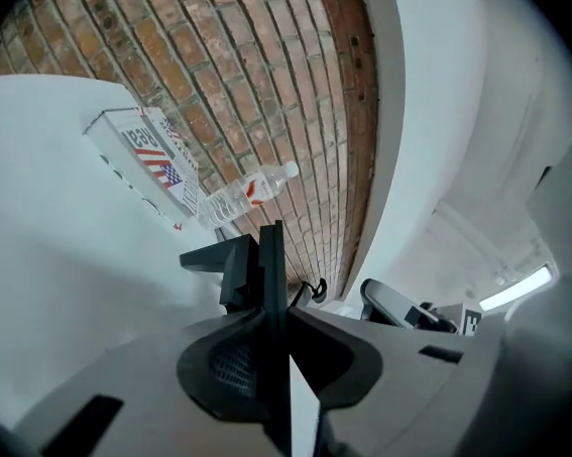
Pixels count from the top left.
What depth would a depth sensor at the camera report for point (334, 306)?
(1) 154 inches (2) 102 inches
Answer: (2) 102 inches
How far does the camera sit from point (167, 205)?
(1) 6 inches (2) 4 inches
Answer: (1) 6 inches
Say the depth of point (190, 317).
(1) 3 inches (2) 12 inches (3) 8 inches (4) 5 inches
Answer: (4) 5 inches
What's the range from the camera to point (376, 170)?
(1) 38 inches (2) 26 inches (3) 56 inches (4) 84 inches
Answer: (2) 26 inches
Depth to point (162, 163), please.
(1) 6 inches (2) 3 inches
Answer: (1) 6 inches
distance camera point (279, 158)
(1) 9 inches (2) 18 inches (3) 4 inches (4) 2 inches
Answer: (2) 18 inches
